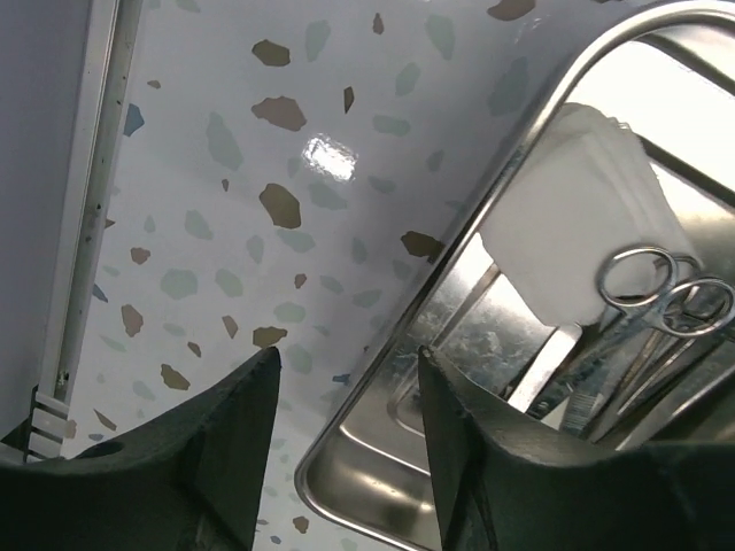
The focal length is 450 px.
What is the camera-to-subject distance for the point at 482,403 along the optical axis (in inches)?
3.76

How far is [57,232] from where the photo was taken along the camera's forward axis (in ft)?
0.731

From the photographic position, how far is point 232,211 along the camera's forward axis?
0.195 metres

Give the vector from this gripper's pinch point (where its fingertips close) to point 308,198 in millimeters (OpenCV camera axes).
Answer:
(-20, -58, 38)

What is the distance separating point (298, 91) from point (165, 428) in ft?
0.423

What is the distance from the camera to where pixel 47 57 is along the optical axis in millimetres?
172

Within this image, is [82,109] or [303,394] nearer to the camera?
[82,109]

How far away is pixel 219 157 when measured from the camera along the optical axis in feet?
0.601

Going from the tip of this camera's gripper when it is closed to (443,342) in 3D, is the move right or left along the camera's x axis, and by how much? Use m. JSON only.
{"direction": "right", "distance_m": 0.041}

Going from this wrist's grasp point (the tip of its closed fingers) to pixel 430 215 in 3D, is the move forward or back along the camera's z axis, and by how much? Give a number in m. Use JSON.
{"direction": "forward", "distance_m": 0.034}

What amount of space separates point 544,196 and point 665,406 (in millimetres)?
124

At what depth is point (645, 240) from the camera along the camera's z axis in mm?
174

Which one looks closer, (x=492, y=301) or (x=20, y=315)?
(x=492, y=301)

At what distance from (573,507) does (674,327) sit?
179 mm

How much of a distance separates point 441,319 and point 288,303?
72mm

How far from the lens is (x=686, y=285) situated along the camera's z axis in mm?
178

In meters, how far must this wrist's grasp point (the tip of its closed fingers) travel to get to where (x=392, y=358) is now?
0.076

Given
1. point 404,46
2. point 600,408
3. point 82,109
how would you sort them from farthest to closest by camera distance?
1. point 600,408
2. point 82,109
3. point 404,46

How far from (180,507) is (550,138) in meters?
0.158

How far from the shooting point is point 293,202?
0.618ft

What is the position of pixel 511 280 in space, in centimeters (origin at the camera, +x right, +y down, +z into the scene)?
(5.8, 0.1, 19.2)

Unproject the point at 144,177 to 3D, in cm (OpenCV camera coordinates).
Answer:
(-10.0, -4.4, 19.3)

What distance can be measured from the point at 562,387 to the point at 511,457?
0.170 metres

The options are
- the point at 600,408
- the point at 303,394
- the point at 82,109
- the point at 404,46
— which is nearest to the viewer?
the point at 404,46

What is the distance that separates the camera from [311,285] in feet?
0.679

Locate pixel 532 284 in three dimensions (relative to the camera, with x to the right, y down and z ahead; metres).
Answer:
(0.067, 0.002, 0.190)
